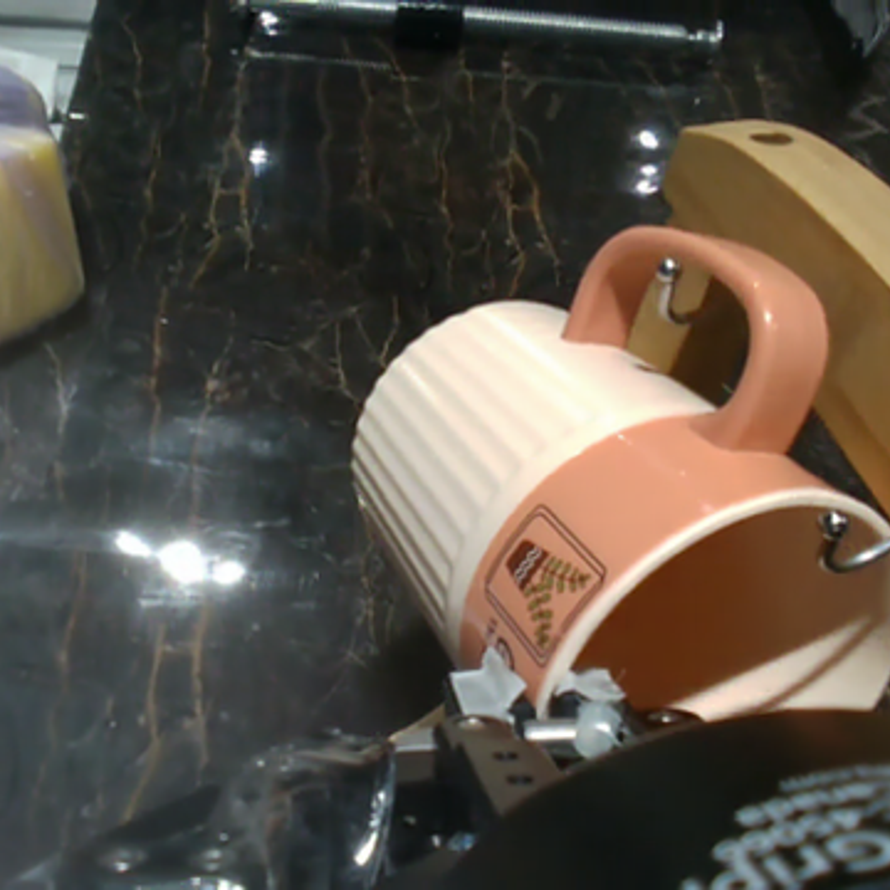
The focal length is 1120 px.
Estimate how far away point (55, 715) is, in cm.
37.4
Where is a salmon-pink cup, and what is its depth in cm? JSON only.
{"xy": [597, 508], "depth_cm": 18.6}
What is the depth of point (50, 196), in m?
0.449
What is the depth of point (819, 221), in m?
0.214
